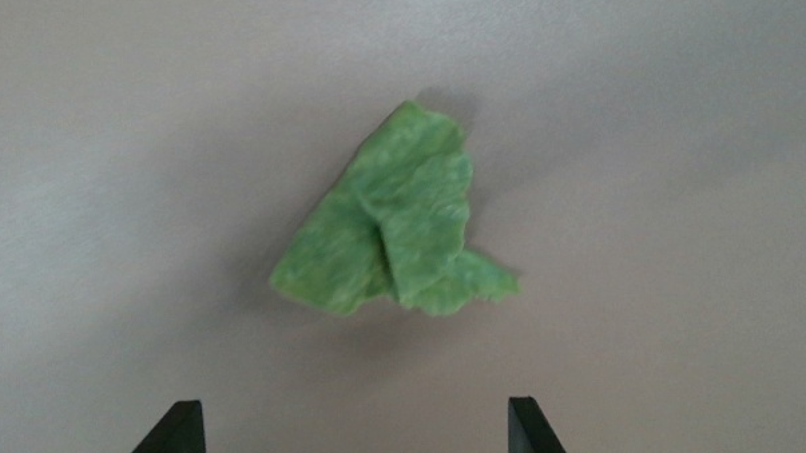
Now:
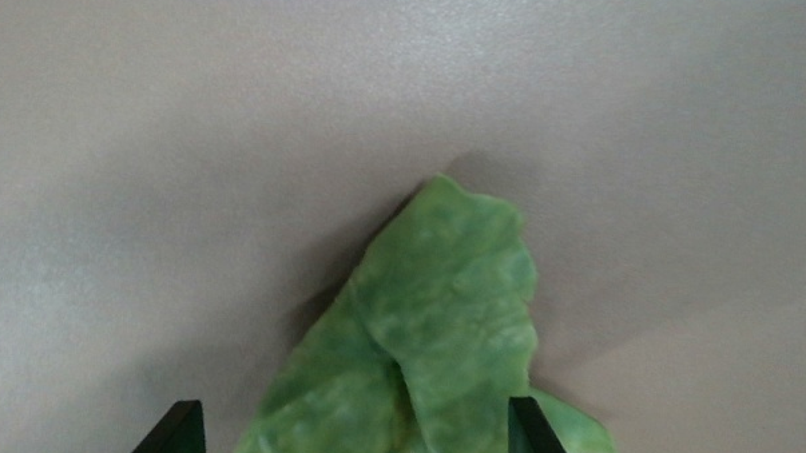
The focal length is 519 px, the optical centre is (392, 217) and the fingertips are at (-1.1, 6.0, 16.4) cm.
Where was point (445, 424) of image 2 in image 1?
[407, 266]
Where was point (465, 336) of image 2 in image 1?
[422, 208]
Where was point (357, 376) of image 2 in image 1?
[351, 232]
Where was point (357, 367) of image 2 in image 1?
[351, 226]
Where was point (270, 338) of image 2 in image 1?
[293, 212]
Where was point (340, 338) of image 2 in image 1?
[340, 206]
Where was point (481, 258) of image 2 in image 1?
[435, 157]
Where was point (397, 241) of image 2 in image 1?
[379, 140]
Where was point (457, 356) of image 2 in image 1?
[416, 220]
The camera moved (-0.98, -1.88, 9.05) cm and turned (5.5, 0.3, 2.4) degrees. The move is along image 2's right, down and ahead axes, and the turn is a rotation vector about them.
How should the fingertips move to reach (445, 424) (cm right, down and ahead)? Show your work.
Match in image 1: (407, 266)
Lens distortion: small
Corrected for the turn = (407, 266) rotated by (-5.5, -0.3, -2.4) degrees = (408, 316)
Shift in y = 316 − 424 = -108 px
Pixels from centre = 316 − 217 = 99 px
Depth = (focal length × move down − pixels from centre × move ahead) / shift = (519 × (-1.88) − 99 × 9.05) / (-108) = (-975.72 − 895.95) / (-108) = -1871.67 / (-108) = 17.3 cm
Right of the camera = (x − centre x) × depth / focal length = (445 − 392) × 17.3 / 519 = 1.8 cm
Down from the camera = (y − centre y) × depth / focal length = (424 − 217) × 17.3 / 519 = 6.9 cm
From the fingertips = (right, down, depth) − fingertips = (1.8, 6.9, 17.3) − (-1.1, 6.0, 16.4) = (2.9, 0.9, 0.9) cm
Between the fingers? maybe
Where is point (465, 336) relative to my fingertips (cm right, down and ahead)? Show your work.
Match in image 1: (422, 208)
Lens distortion: small
Corrected for the turn = (422, 208) rotated by (-5.5, -0.3, -2.4) degrees = (420, 257)
Shift in y = 257 − 336 = -79 px
Pixels from centre = 257 − 217 = 40 px
Depth = (focal length × move down − pixels from centre × move ahead) / shift = (519 × (-1.88) − 40 × 9.05) / (-79) = (-975.72 − 362) / (-79) = -1337.72 / (-79) = 16.9 cm
Right of the camera = (x − centre x) × depth / focal length = (465 − 392) × 16.9 / 519 = 2.4 cm
Down from the camera = (y − centre y) × depth / focal length = (336 − 217) × 16.9 / 519 = 3.9 cm
From the fingertips = (right, down, depth) − fingertips = (2.4, 3.9, 16.9) − (-1.1, 6.0, 16.4) = (3.5, -2.1, 0.5) cm
Between the fingers? no
